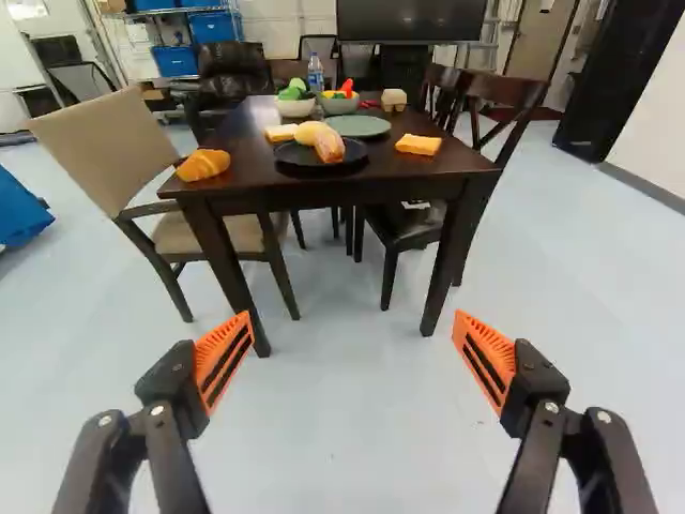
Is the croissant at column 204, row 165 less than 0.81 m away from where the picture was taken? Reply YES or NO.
YES
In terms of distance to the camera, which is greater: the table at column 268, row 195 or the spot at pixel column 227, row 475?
the spot at pixel column 227, row 475
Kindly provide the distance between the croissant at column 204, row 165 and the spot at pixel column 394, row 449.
0.980 m
